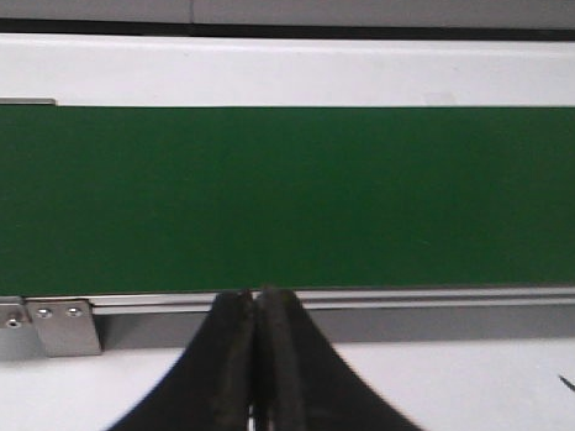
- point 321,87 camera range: 55.3 cm
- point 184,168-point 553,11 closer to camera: point 184,168
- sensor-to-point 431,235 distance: 38.0 cm
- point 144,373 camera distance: 37.7 cm
